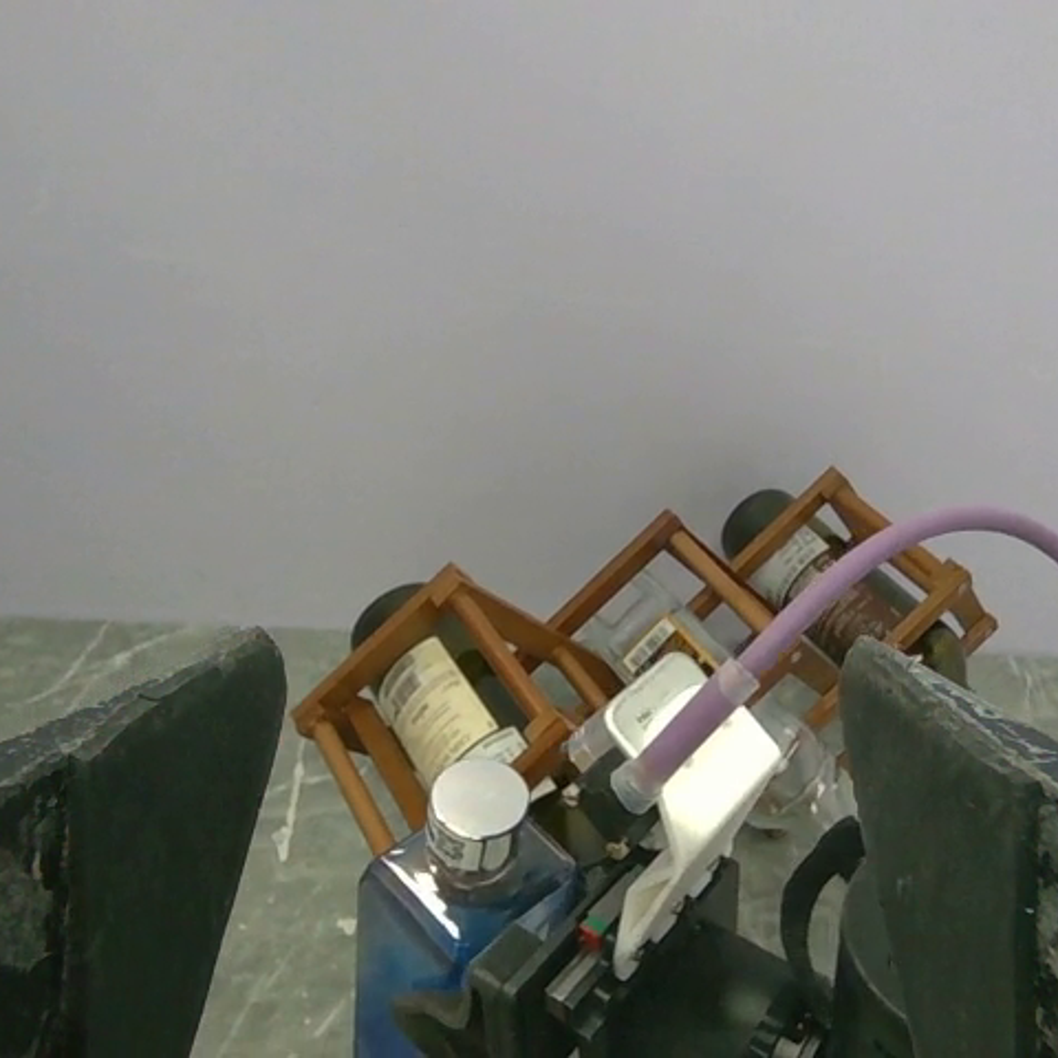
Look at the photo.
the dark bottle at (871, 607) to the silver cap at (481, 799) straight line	41.0 cm.
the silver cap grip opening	3.1 cm.
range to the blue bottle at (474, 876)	32.4 cm.
